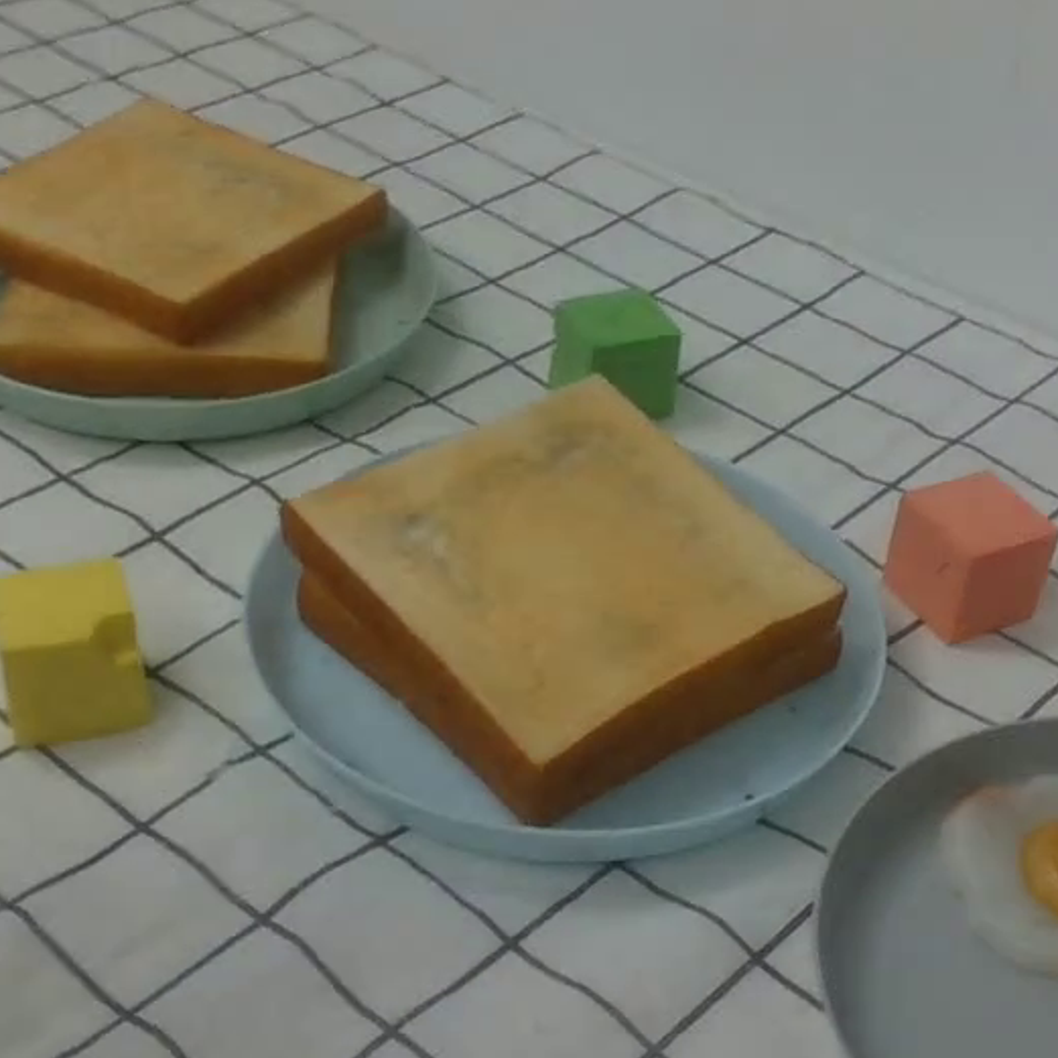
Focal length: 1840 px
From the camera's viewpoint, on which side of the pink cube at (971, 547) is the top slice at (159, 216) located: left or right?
Left

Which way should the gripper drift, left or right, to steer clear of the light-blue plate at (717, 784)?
Left

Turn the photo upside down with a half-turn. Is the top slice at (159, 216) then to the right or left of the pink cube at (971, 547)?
Right

